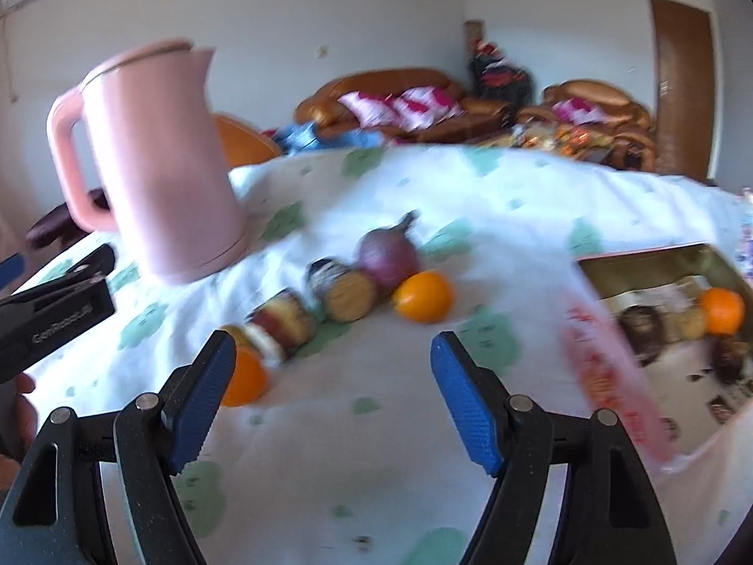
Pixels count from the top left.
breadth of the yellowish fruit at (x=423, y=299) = 1.5 inches
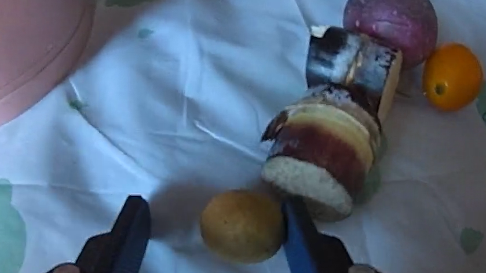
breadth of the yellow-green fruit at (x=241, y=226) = 1.0 inches
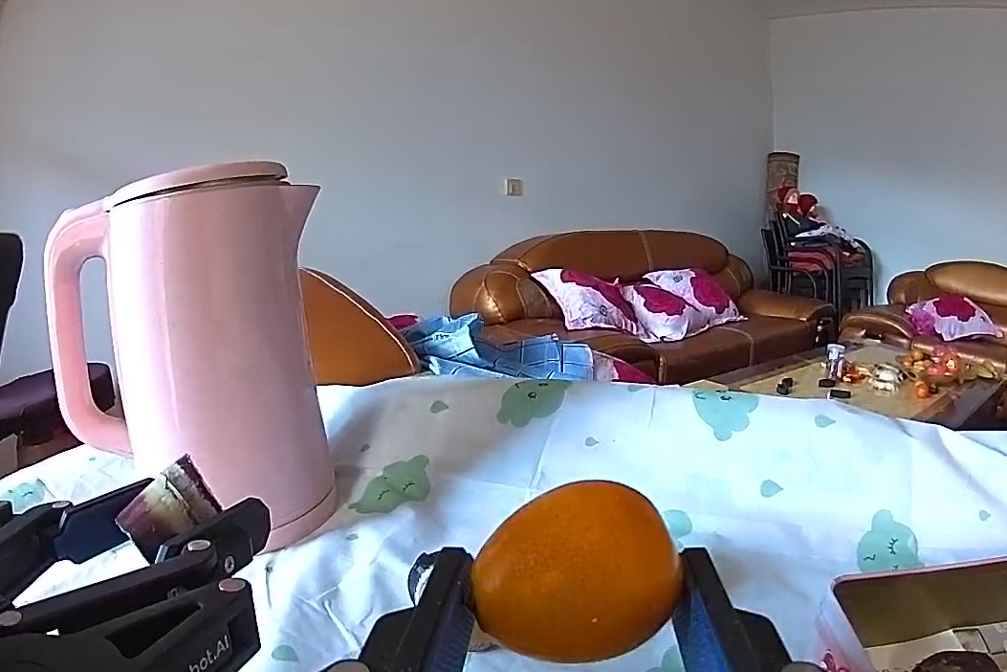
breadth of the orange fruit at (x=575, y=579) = 1.5 inches
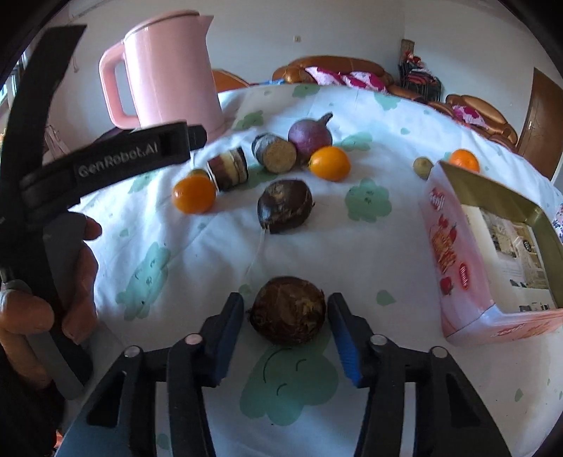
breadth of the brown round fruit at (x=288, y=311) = 1.5 inches
